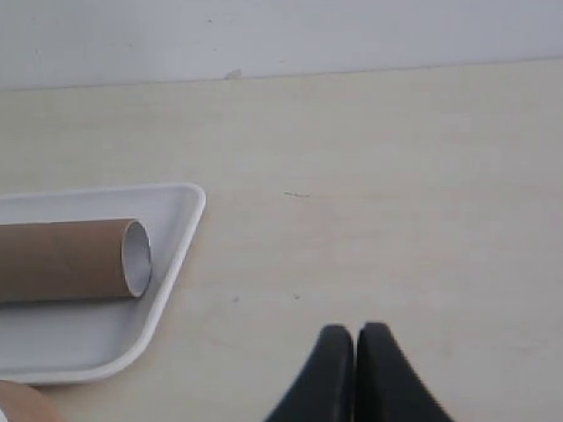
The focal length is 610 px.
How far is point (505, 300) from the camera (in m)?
0.366
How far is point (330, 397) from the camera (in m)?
0.088
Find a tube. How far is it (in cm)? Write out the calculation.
Pixel: (51, 261)
Endpoints: (55, 223), (59, 302)
Span in pixels = √((59 - 55)² + (302 - 223)²) = 79 px
Real span ≈ 5.0 cm
Distance = focal length · real span / span in pixels = 610 · 5.0 / 79 = 38.6 cm
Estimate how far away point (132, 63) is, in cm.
69.8
